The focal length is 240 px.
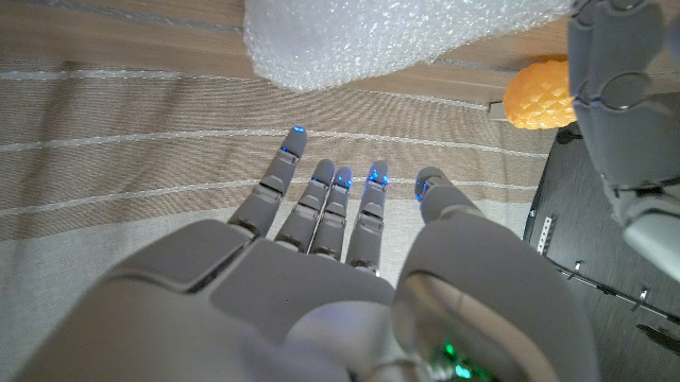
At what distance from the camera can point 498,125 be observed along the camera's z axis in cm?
75.2

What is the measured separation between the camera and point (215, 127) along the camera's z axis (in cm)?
51.7

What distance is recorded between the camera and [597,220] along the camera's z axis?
152.0 cm

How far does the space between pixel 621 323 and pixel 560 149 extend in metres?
1.069

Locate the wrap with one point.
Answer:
[393,38]

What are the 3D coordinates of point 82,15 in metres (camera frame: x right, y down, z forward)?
(-0.262, -0.170, 0.236)

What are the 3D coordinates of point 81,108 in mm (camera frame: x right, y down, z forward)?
(-489, -156, 439)

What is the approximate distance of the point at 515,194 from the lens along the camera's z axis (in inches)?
33.76

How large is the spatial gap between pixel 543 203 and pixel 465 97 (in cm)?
171.1

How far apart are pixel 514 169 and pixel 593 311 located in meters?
1.449

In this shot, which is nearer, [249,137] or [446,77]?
[446,77]

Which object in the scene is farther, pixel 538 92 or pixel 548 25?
pixel 538 92

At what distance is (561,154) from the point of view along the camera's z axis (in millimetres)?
1703

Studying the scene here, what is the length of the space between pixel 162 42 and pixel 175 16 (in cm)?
10.3

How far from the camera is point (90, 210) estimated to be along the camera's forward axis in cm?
48.6

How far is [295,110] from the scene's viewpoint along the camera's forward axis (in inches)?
21.95

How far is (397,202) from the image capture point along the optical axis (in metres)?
0.712

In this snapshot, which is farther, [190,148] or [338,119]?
[338,119]
